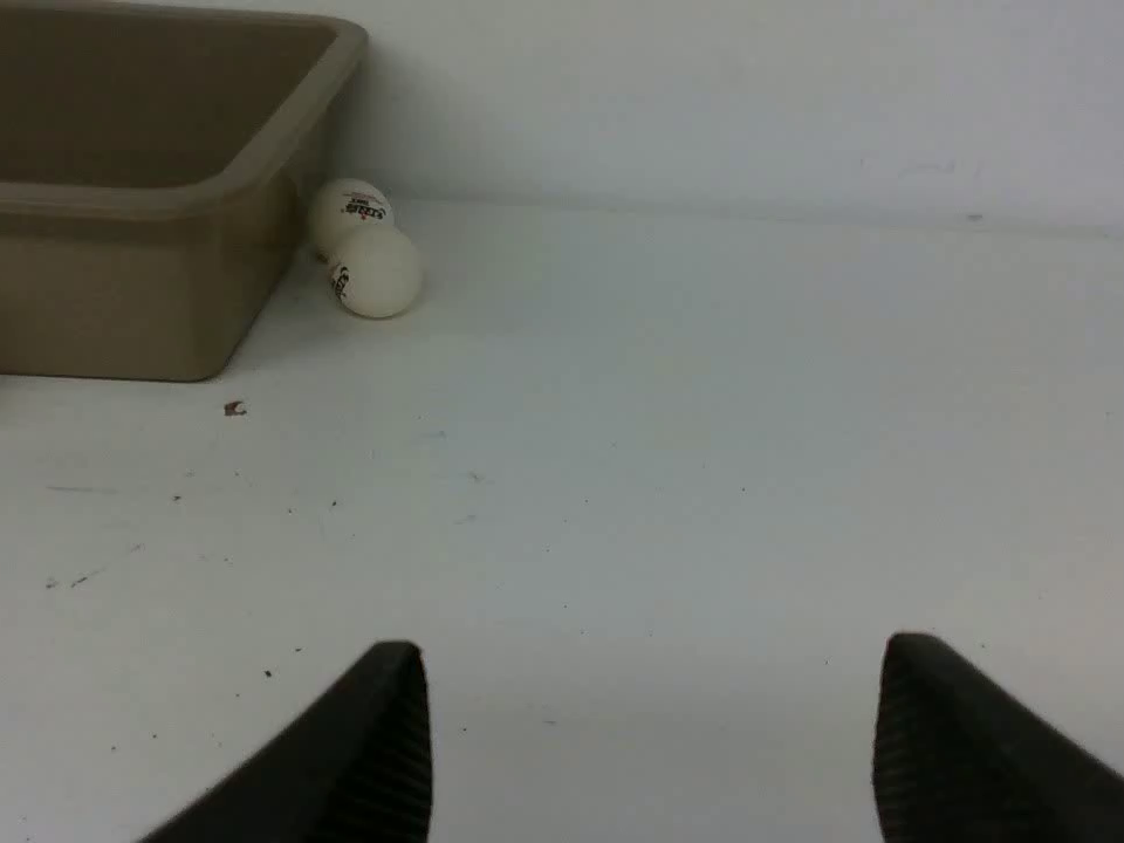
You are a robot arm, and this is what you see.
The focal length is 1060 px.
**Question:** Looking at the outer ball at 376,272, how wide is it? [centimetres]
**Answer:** around 3.9 cm

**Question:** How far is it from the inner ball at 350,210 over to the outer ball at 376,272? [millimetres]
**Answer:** around 49 mm

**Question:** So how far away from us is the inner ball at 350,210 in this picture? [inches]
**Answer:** around 19.3 in

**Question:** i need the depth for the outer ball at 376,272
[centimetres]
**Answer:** around 46.0 cm

